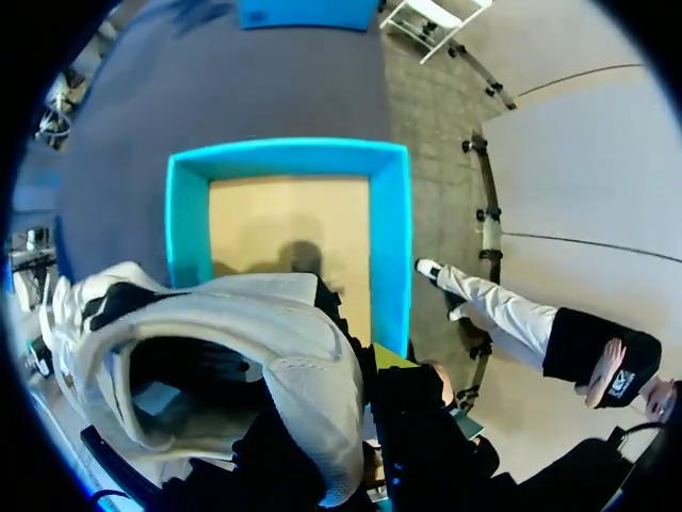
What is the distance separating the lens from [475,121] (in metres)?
1.316

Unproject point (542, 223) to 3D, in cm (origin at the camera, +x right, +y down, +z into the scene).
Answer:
(113.1, -23.5, 99.1)

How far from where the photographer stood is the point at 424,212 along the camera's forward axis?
1.307 meters

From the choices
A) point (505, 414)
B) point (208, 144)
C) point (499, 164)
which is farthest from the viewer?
point (505, 414)

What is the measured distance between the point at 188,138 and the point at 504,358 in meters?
2.151

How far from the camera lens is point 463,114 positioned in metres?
1.279

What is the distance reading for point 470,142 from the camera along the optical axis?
1264 millimetres

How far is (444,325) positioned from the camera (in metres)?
1.497

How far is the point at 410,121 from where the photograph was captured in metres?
1.190

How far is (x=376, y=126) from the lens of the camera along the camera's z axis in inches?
14.85

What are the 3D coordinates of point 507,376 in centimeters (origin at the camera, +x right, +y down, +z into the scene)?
(125.4, 93.6, 136.1)

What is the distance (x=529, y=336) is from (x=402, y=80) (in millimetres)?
1686

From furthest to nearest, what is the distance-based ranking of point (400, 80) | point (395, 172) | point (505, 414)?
point (505, 414), point (400, 80), point (395, 172)

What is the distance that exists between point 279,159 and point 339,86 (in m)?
0.234

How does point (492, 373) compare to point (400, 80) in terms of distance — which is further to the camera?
point (492, 373)

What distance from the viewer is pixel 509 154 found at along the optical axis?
1.095 m

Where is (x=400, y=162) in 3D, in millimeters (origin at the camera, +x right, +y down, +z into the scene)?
(57, -127, 263)

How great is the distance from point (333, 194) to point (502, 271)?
5.061 feet

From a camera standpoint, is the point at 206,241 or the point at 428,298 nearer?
the point at 206,241

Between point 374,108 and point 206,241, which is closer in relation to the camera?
point 206,241

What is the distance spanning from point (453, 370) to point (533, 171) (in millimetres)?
1638

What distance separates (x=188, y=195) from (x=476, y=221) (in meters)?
1.640

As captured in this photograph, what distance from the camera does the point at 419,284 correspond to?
137.5cm
